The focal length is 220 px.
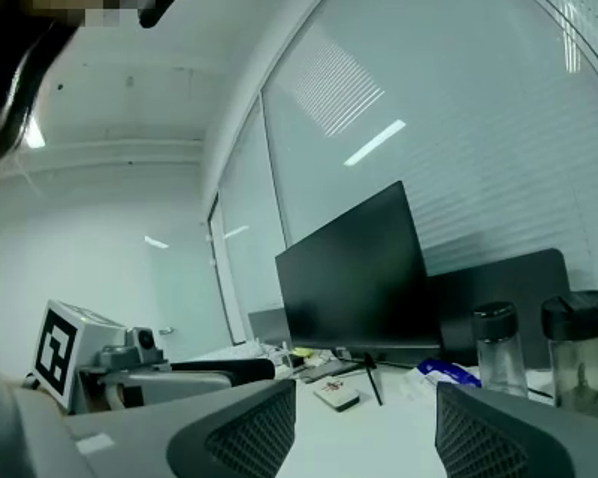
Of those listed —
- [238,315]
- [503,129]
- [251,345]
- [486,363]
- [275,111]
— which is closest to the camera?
[486,363]

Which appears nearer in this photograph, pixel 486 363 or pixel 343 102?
pixel 486 363

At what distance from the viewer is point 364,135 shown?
711 millimetres

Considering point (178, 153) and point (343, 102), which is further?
point (178, 153)

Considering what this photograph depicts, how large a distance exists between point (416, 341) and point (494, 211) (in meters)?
0.34

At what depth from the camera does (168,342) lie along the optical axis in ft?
8.81

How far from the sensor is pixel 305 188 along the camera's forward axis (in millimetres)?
1031

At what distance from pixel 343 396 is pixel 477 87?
81.7 centimetres

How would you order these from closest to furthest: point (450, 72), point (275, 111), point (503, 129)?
1. point (503, 129)
2. point (450, 72)
3. point (275, 111)

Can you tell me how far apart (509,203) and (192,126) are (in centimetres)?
377.2

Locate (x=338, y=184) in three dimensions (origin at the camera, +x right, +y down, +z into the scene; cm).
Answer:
(14.2, -20.6, 83.5)

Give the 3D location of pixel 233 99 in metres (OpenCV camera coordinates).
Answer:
(-0.648, -1.293, 2.031)

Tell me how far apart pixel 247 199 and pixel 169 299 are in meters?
2.05

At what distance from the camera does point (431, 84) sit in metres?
0.49

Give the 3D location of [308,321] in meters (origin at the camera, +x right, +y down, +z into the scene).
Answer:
(0.026, 0.284, 0.747)

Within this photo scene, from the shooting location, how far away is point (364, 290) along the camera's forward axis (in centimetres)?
52.0

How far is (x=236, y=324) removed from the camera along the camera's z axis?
2.70m

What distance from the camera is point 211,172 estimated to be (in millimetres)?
2805

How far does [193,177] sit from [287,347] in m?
3.20

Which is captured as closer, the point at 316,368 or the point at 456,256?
the point at 456,256

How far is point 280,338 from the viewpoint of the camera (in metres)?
1.32

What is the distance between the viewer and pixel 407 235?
0.41 metres

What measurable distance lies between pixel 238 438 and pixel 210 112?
363.9 cm
